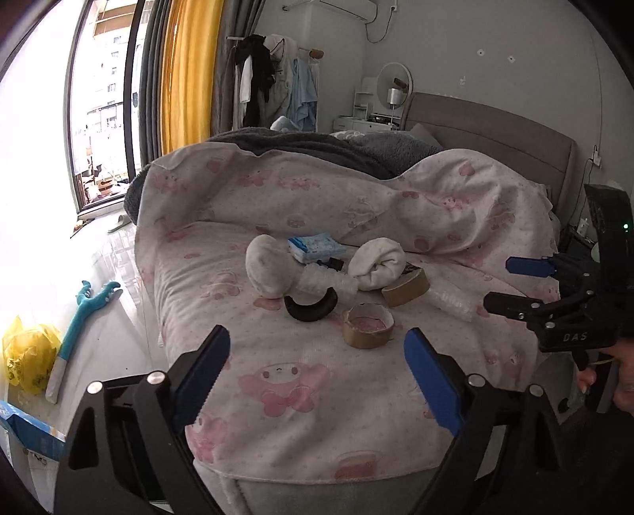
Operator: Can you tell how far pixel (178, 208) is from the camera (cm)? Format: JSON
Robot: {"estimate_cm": 37.1}
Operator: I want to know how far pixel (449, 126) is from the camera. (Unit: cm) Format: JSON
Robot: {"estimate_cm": 155.5}
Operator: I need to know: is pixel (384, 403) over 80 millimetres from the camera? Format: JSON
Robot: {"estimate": true}
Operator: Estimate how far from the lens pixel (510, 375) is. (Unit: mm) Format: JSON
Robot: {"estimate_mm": 191}
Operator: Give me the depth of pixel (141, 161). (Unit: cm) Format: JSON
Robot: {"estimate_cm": 138.5}
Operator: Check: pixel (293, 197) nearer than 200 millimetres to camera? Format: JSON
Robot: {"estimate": false}
